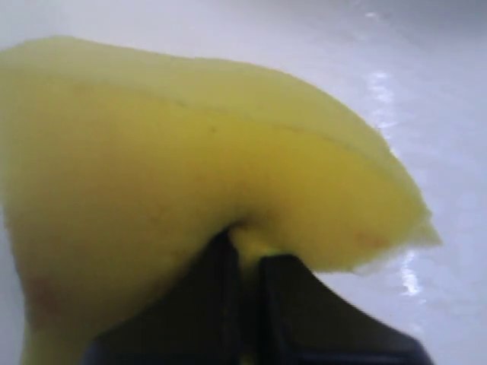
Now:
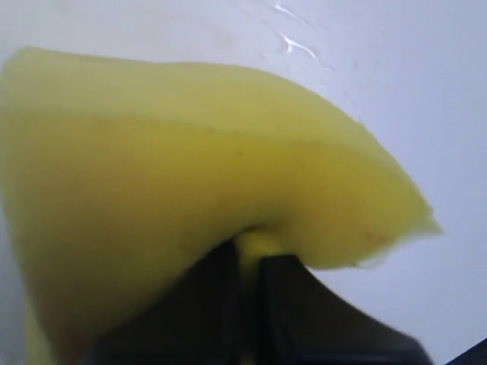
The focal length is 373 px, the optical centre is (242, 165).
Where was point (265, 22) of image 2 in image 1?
out of view
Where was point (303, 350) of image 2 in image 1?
on the gripper
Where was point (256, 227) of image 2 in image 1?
on the gripper
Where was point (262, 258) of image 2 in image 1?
on the gripper
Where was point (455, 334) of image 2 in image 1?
out of view
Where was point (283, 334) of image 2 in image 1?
on the gripper
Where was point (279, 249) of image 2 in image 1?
on the gripper
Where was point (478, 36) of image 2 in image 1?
out of view
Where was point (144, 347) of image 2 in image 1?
on the gripper
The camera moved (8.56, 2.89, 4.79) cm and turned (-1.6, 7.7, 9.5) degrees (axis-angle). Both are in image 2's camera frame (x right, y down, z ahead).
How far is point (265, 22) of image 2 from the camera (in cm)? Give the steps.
In image 1: out of view, so can't triangulate
Estimated depth: about 11.8 cm
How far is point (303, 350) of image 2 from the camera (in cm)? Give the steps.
In image 1: it moves with the camera, so can't triangulate
Estimated depth: about 5.2 cm
